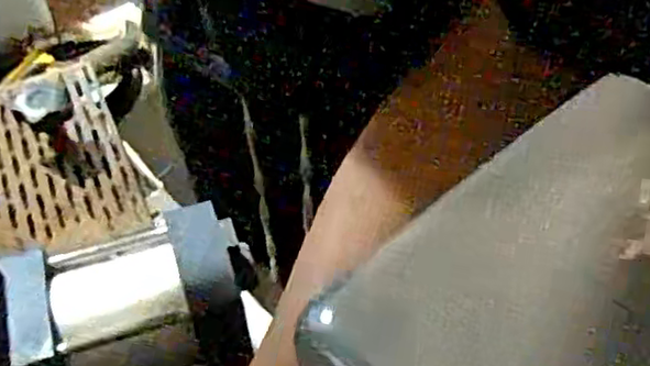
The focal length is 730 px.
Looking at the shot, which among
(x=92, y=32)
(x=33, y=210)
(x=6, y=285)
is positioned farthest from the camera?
(x=92, y=32)

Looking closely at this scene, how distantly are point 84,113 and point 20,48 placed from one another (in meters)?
0.484

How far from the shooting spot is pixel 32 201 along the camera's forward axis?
58.4 cm

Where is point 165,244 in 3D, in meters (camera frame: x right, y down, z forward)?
(-0.087, 0.034, 0.397)

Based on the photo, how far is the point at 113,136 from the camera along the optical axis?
2.076 feet

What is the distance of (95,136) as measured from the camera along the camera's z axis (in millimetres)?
628

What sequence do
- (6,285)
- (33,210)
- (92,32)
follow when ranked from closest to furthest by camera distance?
(6,285)
(33,210)
(92,32)

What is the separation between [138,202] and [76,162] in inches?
2.76

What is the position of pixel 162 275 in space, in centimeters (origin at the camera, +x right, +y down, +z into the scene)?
(-8.7, 4.9, 38.8)

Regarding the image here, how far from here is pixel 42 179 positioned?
1.955 ft

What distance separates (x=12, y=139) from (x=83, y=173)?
0.080 meters

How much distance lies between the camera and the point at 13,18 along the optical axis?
1040mm

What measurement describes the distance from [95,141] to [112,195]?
6.3 centimetres

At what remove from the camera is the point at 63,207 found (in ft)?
1.911

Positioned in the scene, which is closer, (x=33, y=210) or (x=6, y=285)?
(x=6, y=285)

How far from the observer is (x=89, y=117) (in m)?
0.638

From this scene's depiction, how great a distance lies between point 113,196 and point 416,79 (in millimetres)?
335

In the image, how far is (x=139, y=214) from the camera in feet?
1.893

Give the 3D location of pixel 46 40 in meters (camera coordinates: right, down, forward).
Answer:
(-0.411, -0.211, 1.085)

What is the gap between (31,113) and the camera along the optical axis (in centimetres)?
57.9

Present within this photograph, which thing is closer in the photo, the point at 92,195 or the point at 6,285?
the point at 6,285

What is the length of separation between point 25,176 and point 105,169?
64mm
